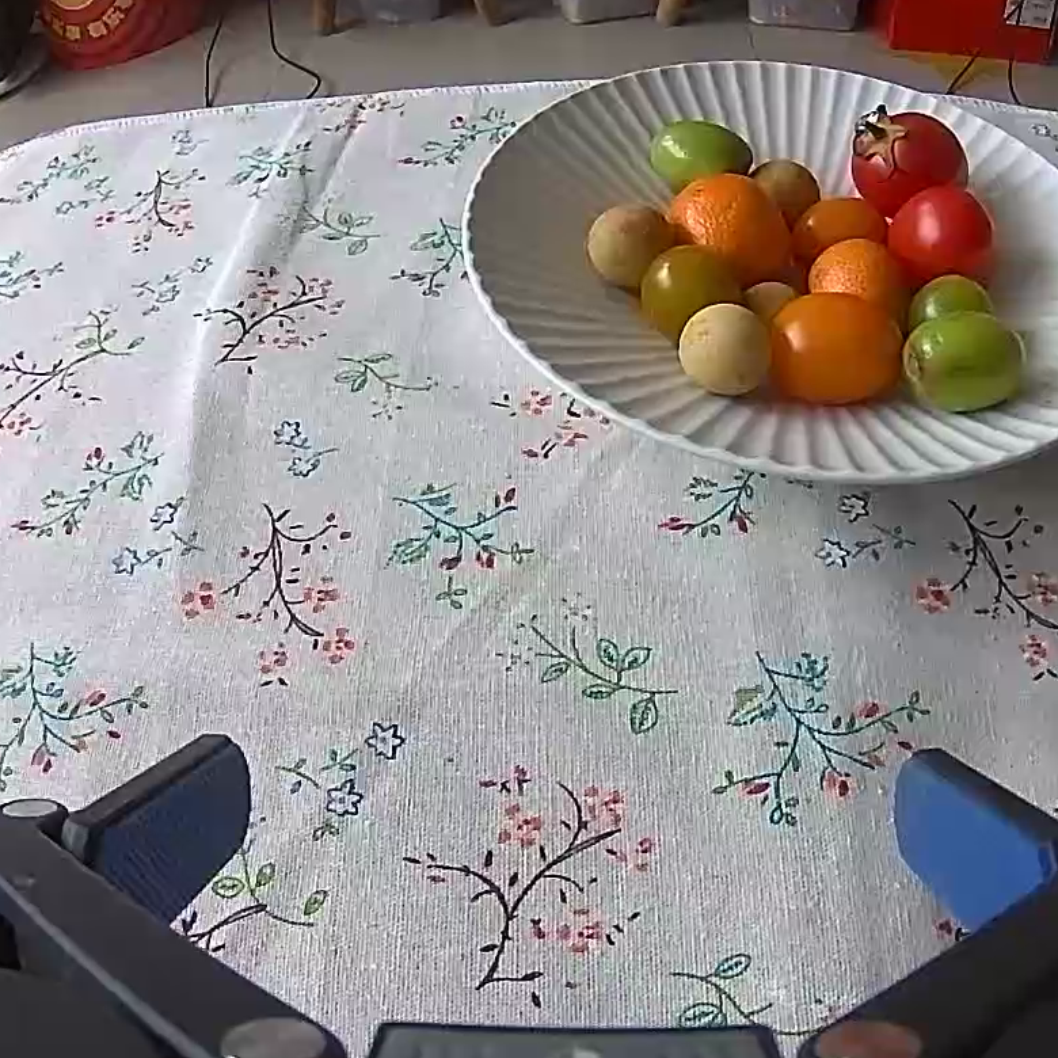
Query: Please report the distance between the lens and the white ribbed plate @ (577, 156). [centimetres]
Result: 32.7cm.
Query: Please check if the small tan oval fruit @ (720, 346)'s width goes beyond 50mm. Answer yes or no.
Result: No.
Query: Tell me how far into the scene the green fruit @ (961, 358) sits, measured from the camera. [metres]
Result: 0.246m.
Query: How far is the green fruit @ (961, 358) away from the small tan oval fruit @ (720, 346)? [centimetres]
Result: 6.3cm.
